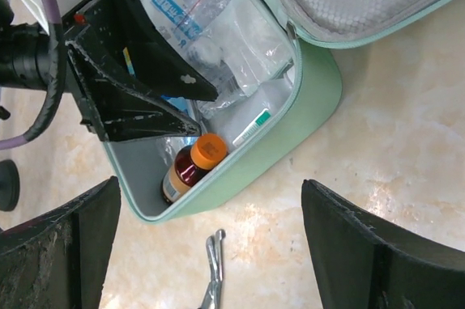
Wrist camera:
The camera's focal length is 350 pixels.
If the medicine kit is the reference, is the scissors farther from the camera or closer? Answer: Farther
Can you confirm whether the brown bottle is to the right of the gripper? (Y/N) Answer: N
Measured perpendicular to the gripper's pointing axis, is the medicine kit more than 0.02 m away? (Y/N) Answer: Y
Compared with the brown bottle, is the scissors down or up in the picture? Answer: Down
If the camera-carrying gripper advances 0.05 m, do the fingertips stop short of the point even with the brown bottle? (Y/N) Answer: Y
